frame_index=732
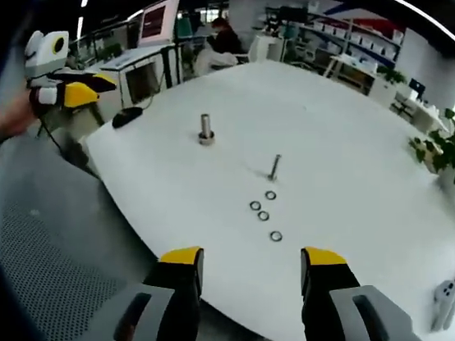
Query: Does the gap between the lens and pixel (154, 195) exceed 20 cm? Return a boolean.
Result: true
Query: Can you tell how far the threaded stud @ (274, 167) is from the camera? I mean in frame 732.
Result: ~29.0 cm
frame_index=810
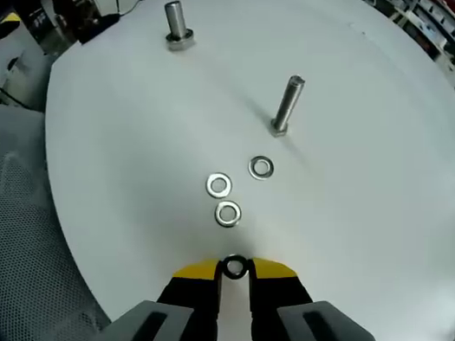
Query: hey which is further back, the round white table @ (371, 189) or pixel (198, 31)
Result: pixel (198, 31)
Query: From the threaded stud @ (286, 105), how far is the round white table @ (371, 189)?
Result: ~11.2 cm
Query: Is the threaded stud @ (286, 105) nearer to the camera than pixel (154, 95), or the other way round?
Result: the threaded stud @ (286, 105)
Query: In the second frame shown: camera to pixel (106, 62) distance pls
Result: ~20.0 cm
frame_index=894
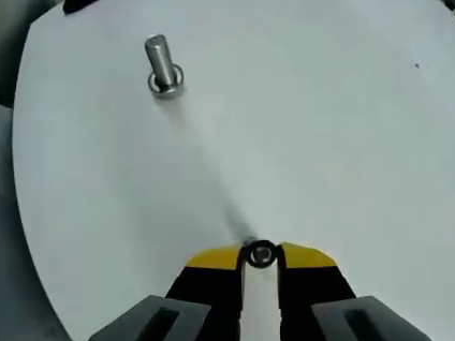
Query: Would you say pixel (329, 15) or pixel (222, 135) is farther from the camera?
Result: pixel (329, 15)
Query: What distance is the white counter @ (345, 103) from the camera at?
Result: ~21.4 cm
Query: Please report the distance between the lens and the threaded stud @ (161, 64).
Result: ~17.5 cm
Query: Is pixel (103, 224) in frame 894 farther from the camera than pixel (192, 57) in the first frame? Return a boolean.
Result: false
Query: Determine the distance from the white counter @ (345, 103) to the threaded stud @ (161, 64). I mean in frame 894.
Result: ~19.0 cm
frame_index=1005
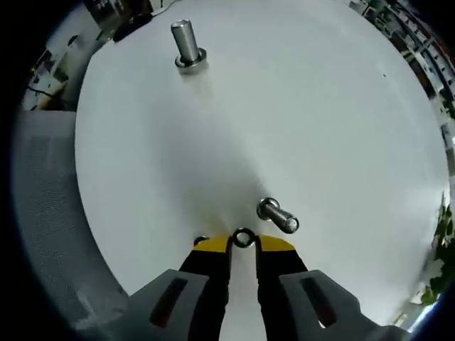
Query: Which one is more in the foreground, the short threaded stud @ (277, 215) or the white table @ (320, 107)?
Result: the short threaded stud
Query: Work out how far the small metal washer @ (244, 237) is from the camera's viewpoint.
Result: ~12.1 cm
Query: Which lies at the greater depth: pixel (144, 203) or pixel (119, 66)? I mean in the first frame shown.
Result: pixel (119, 66)
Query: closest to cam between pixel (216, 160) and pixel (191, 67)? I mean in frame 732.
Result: pixel (216, 160)
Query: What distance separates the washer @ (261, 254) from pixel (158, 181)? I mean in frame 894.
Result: ~11.2 cm
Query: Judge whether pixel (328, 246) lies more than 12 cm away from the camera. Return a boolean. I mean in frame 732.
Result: true
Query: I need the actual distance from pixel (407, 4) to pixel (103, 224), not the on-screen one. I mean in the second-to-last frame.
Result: ~68.8 cm
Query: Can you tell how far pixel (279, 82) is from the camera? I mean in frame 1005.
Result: ~13.7 cm
